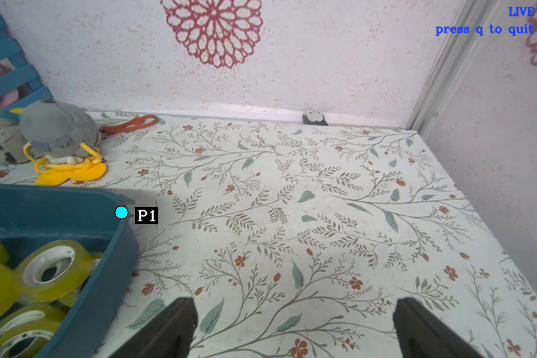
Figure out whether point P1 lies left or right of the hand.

left

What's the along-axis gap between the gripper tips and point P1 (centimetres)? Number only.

11.8

